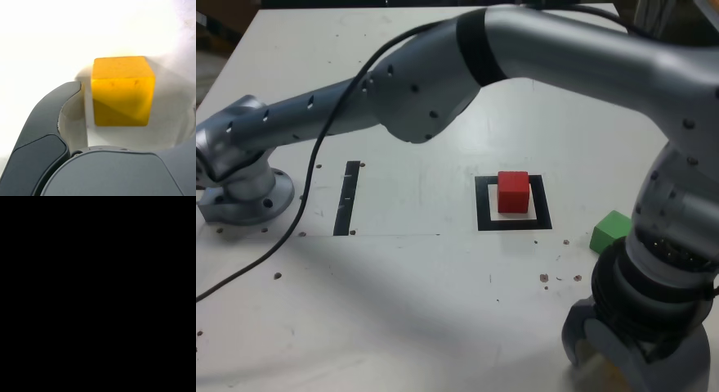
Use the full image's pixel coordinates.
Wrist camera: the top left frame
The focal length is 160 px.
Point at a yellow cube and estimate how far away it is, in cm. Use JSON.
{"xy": [123, 91], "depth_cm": 9.9}
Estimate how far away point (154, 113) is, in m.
0.155
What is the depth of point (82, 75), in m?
0.142
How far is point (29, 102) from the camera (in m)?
0.166
